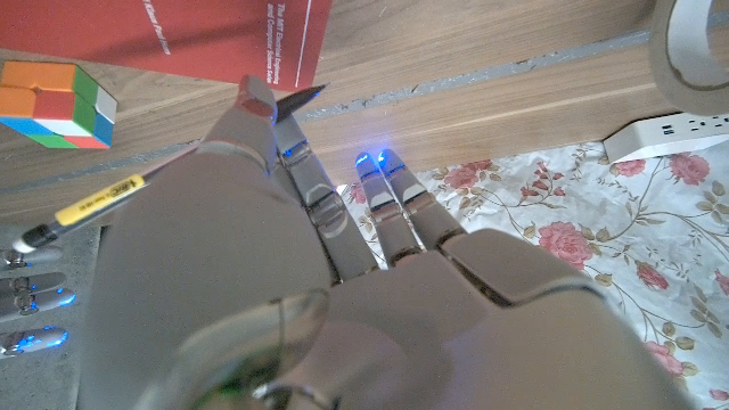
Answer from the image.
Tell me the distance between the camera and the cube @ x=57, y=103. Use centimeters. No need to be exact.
21

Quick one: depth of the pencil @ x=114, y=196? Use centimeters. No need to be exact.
12

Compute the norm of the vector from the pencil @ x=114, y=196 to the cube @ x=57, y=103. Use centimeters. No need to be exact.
18

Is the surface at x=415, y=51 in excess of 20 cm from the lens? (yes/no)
Yes.

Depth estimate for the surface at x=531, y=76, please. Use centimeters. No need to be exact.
29

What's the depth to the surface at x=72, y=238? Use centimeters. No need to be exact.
71

